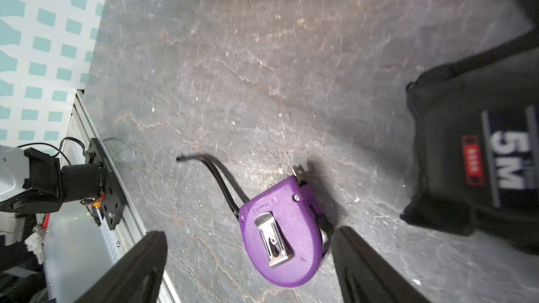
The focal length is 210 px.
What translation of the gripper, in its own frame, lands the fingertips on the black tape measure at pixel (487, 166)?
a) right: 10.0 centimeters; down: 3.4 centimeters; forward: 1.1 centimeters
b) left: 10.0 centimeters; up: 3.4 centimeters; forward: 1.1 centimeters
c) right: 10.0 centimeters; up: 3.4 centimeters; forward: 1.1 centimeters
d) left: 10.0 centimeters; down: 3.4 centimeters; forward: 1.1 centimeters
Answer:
c)
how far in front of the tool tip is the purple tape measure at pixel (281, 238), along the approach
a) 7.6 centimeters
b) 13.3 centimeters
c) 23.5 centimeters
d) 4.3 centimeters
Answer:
d)
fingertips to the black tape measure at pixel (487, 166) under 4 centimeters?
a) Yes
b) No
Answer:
b)
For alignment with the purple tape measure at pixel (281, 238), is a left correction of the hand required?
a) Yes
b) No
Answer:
b)
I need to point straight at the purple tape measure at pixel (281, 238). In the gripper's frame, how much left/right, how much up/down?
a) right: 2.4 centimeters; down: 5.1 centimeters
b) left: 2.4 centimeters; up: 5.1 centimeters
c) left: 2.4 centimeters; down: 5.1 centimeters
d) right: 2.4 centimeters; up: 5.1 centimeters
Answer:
a)
